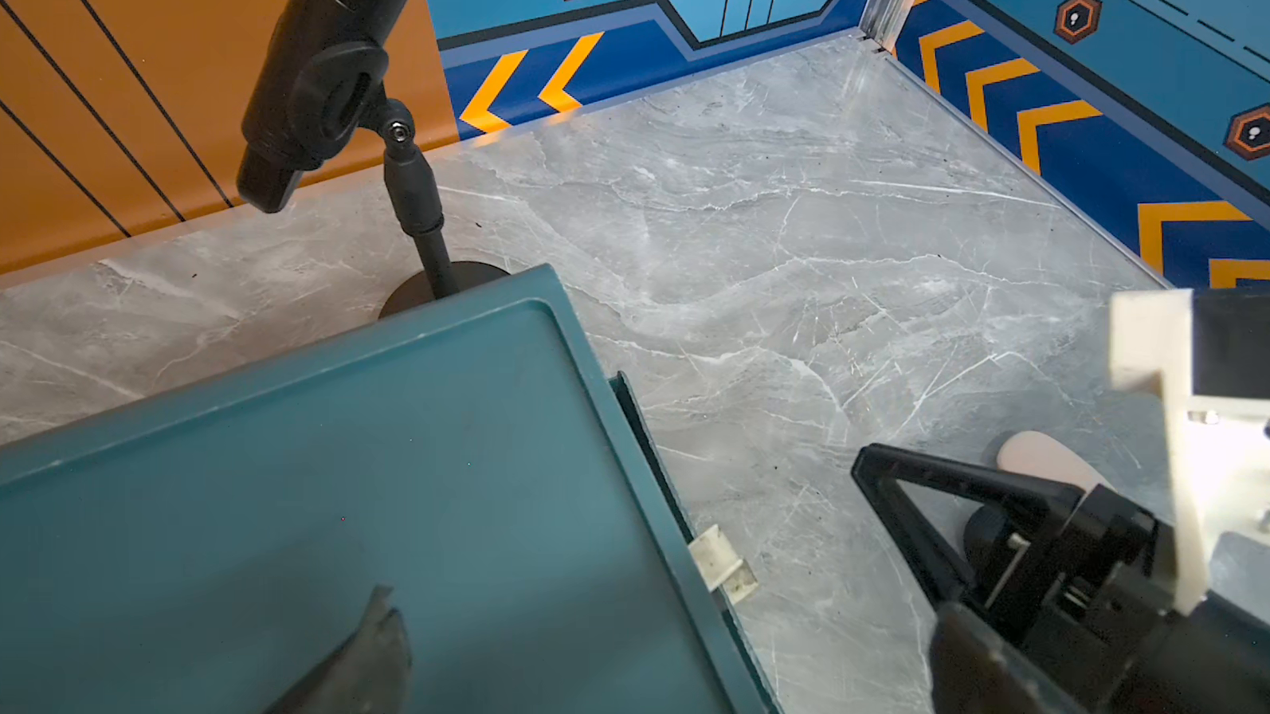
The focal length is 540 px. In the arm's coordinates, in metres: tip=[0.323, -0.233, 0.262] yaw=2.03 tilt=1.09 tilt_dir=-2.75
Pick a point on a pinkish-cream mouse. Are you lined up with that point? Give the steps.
Pinkish-cream mouse: at (1039, 454)
Spot straight below the gripper: (656, 657)
Gap right in the picture ≈ 0.298 m
Gap up in the picture ≈ 0.145 m
Picture right, in the arm's axes = (cos(yaw), sin(yaw)) = (cos(2.03), sin(2.03)) = (-0.443, 0.896)
Picture up, in the arm's axes = (-sin(yaw), cos(yaw)) = (-0.896, -0.443)
Move = gap right × picture right + gap up × picture up = 0.298 × (-0.443, 0.896) + 0.145 × (-0.896, -0.443) = (-0.262, 0.203) m
Goal = tip + move = (0.323, -0.233) + (-0.262, 0.203) = (0.061, -0.030) m
Distance to move = √((-0.262)² + 0.203²) = 0.331 m
Lined up (within 0.02 m)? 0.331 ≥ 0.02, so no
